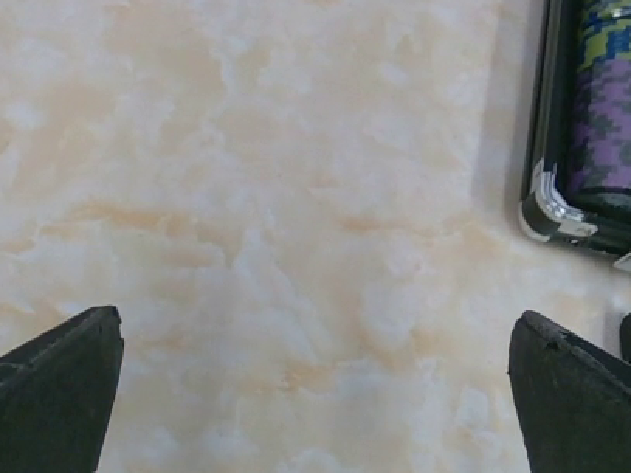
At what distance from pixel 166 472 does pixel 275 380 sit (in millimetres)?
54

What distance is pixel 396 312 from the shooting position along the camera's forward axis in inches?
11.36

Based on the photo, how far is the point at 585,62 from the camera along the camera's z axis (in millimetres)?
311

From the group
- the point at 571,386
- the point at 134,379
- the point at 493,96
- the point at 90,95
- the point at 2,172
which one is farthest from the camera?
the point at 493,96

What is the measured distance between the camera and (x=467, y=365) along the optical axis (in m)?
0.284

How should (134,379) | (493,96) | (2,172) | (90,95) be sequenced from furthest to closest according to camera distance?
1. (493,96)
2. (90,95)
3. (2,172)
4. (134,379)

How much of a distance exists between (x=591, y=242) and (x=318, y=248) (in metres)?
0.118

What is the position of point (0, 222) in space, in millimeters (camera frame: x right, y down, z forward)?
(-132, -6, 277)

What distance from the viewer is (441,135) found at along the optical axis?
1.069ft

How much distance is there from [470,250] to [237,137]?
0.118m

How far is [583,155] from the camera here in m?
0.288

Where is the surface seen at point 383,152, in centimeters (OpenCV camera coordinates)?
(3.2, -3.9, 31.7)

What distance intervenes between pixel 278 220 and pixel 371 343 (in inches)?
2.63

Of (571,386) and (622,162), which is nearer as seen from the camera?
(571,386)

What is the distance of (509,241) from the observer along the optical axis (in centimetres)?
31.0

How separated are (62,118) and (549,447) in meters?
0.253

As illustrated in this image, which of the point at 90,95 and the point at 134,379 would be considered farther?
the point at 90,95

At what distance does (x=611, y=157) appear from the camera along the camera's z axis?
280 millimetres

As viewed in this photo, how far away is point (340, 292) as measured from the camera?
0.288 m

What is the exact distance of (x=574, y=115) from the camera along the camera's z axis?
30.3 centimetres

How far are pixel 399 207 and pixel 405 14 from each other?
11.1 centimetres

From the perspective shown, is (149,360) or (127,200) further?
(127,200)

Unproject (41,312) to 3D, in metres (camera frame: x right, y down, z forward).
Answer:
(-0.110, 0.030, 0.266)
